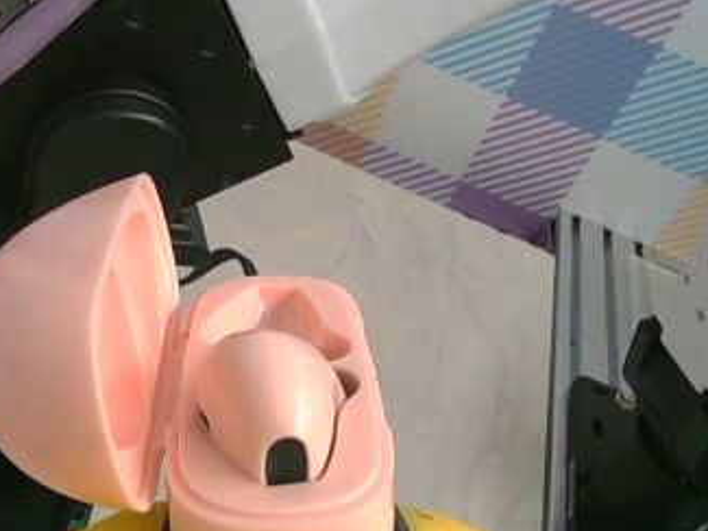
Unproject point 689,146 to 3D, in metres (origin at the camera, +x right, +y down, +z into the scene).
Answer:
(0.271, -0.097, 0.715)

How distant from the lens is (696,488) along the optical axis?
17.27 inches

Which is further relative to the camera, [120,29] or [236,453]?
[120,29]

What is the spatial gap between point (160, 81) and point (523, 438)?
1.343 ft

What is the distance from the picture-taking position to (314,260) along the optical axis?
23.31 inches

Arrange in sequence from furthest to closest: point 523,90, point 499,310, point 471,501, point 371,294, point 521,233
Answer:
1. point 521,233
2. point 523,90
3. point 499,310
4. point 371,294
5. point 471,501

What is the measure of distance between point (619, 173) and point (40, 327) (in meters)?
0.713

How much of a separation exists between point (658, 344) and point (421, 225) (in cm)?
26.7

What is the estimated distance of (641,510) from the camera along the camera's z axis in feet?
1.548

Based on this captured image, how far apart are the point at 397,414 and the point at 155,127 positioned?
36.4 centimetres

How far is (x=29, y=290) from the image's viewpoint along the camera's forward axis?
8.0 cm

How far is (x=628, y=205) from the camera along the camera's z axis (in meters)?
0.756

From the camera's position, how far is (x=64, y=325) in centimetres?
7.8

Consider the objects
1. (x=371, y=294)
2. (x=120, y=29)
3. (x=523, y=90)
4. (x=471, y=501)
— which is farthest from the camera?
(x=523, y=90)

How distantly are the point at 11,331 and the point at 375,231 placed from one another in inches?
22.34

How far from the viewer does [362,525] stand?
0.250 feet

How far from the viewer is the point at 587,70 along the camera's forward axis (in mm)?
695

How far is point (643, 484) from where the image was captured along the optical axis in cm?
46.8

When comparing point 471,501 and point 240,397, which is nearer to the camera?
point 240,397

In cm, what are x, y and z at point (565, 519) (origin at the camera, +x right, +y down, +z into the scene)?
(11.9, 14.4, 50.1)

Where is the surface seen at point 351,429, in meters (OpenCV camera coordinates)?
(0.000, 0.016, 0.082)

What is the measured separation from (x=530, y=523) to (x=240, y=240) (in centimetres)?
25.5
